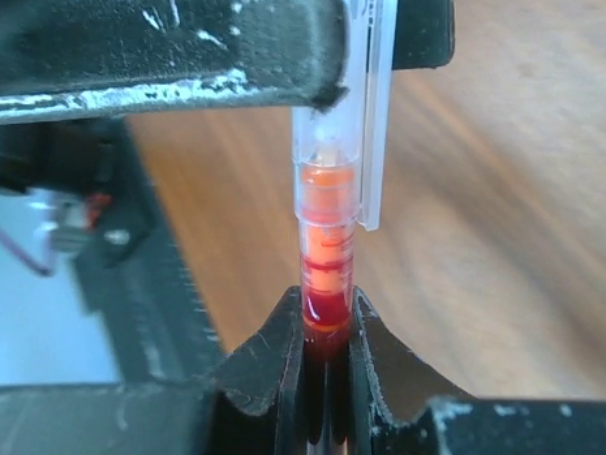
[request] How far into the scene is point (14, 293), counting from the camera? No need to be exact. Tell me briefly.
[reply] I'd estimate 0.57 meters.
[request] Which of point (550, 193) and point (244, 241) is at the greater distance from the camera? Tell me briefly.
[reply] Point (244, 241) is farther.
[request] Find the real distance, not the image one, between point (601, 154) and point (160, 172). No need to be exact. Tell me briefly.
[reply] That's roughly 0.35 meters.
[request] At what distance from the camera does point (160, 172) appear? No need to be exact. Tell me briefly.
[reply] Estimated at 0.46 meters.
[request] What's the depth to point (601, 154)? No need to be exact. Tell me briefly.
[reply] I'd say 0.25 meters.
[request] Is distance camera to point (140, 253) smaller than 0.8 meters?
[reply] yes
